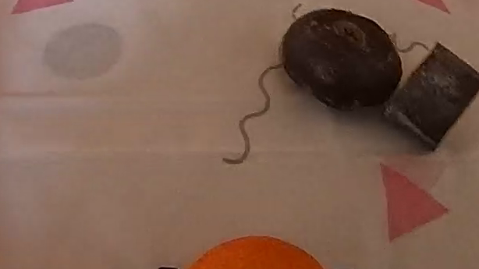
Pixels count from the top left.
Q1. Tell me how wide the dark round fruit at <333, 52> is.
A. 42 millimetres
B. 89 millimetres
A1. A. 42 millimetres

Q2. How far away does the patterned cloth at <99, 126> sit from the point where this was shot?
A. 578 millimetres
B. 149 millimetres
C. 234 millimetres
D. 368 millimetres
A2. B. 149 millimetres

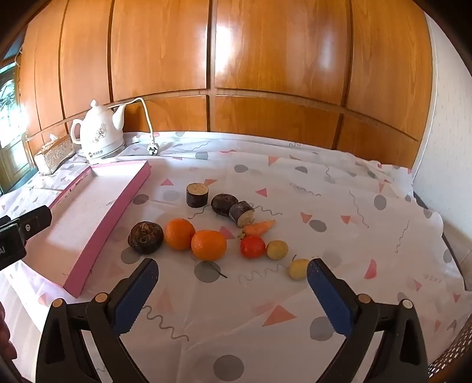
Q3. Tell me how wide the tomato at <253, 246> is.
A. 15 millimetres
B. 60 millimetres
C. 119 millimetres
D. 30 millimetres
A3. D. 30 millimetres

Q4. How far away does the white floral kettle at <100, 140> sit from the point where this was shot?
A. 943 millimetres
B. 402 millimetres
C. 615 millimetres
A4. B. 402 millimetres

